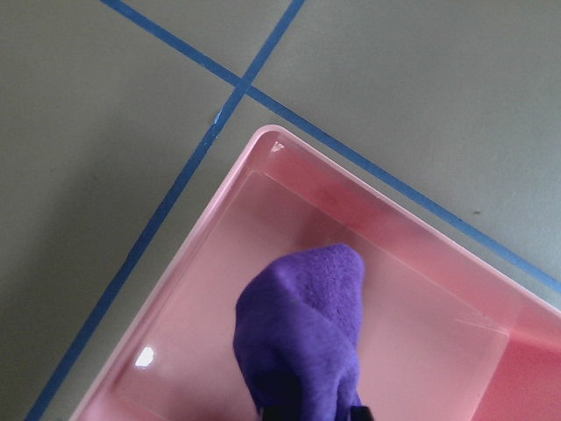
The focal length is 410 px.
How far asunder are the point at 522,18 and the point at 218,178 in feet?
1.209

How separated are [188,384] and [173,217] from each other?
0.461ft

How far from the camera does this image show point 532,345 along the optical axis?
385 mm

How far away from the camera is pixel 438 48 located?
41.2 centimetres

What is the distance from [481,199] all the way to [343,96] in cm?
17.3

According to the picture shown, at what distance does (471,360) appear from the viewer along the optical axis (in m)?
0.387

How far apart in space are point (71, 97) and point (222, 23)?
0.488ft

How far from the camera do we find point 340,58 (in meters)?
0.392

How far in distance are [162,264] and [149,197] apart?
58 mm

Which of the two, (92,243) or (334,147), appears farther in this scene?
(334,147)

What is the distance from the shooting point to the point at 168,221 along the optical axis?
0.350 metres

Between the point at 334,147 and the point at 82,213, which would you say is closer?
the point at 82,213

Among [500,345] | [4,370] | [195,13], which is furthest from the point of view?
[500,345]

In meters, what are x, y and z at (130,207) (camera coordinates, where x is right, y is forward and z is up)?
(-0.129, 0.345, 0.002)

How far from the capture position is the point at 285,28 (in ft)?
1.261

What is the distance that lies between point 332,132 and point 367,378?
229 mm

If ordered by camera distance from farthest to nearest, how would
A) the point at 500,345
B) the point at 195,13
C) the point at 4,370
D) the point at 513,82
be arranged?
the point at 513,82 → the point at 500,345 → the point at 195,13 → the point at 4,370

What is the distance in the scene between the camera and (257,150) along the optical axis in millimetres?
304

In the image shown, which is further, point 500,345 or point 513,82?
point 513,82

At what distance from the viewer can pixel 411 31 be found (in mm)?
408

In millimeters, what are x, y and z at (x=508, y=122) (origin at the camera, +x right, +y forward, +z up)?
(235, 419, 90)

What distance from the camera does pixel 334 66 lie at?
0.390m

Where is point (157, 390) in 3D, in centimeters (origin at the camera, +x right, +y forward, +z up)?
(-10.3, 33.5, -15.0)
